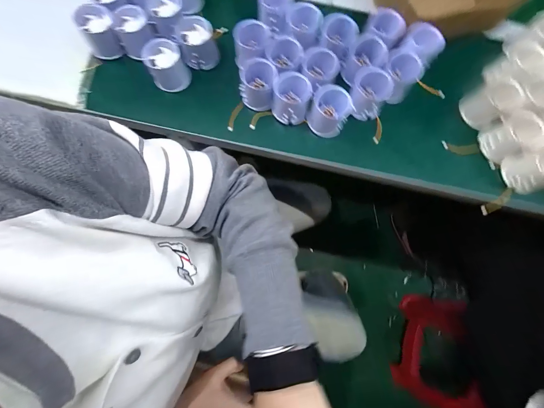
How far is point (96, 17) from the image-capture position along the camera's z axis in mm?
395

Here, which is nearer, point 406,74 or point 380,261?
point 406,74

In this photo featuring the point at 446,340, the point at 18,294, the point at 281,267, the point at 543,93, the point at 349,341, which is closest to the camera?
the point at 18,294

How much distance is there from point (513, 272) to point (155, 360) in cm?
95.2

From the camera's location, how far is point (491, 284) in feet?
2.516

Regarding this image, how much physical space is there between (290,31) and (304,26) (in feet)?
0.075

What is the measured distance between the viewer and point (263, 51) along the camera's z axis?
37.8 centimetres

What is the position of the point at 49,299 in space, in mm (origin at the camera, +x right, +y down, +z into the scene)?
(-141, 61, 157)

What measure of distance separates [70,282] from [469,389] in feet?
3.391

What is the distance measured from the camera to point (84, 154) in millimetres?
176

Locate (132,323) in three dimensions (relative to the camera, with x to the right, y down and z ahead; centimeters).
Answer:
(-11.4, 9.8, 20.3)

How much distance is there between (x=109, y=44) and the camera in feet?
1.315

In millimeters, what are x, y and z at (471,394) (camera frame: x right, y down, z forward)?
(578, 550, 719)

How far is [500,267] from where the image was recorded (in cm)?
74.9

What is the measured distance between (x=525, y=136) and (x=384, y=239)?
0.637 meters

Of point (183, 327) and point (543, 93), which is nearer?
point (183, 327)

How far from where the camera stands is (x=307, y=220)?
65.9cm

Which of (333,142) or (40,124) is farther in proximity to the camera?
(333,142)

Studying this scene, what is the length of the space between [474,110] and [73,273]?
54.4cm

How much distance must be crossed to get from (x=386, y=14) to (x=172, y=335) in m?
0.520

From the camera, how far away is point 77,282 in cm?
17.0

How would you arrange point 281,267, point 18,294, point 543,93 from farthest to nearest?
point 543,93, point 281,267, point 18,294

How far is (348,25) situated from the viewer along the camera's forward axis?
1.267 feet
